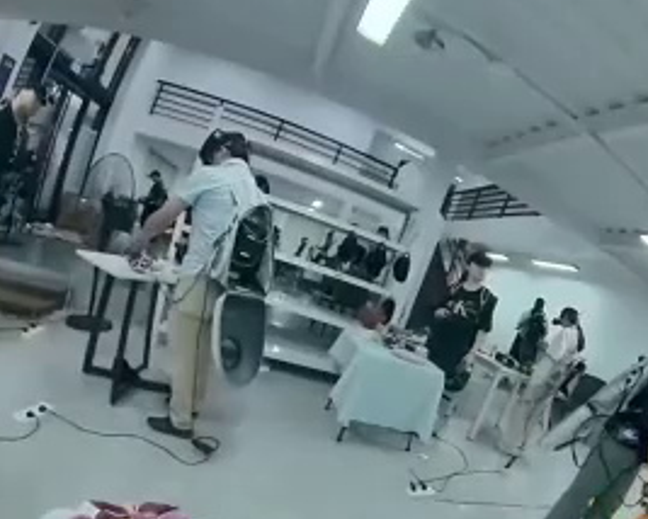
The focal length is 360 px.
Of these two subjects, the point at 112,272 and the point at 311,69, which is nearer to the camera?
the point at 112,272

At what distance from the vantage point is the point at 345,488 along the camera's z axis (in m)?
1.732

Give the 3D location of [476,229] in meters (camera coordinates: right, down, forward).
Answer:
(2.219, -0.545, 5.301)

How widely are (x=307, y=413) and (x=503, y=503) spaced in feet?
5.181

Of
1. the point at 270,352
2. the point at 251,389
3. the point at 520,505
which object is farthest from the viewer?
the point at 270,352

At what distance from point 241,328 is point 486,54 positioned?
6.892ft

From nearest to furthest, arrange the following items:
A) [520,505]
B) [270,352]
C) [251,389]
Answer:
[520,505], [251,389], [270,352]

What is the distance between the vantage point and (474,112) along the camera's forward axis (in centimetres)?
338.3

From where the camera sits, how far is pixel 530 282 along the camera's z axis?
4541 millimetres

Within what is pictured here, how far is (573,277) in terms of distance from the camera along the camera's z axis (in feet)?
13.957

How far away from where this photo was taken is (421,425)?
224.9 centimetres

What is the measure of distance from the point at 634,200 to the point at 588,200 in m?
0.627

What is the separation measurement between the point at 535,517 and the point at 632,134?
9.062 feet

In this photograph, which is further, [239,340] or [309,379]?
[309,379]

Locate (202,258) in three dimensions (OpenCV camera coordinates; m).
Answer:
(-0.582, -0.020, 1.871)

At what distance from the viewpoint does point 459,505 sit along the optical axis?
173.0cm

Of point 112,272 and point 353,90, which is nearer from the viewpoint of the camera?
point 112,272

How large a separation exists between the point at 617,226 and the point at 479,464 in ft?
11.385

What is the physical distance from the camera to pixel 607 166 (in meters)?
2.773

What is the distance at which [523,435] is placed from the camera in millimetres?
2639

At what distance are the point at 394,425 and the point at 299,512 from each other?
975 mm

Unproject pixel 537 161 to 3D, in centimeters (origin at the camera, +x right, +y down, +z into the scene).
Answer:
(208.3, -114.4, 347.1)

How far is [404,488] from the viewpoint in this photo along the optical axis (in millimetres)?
1835
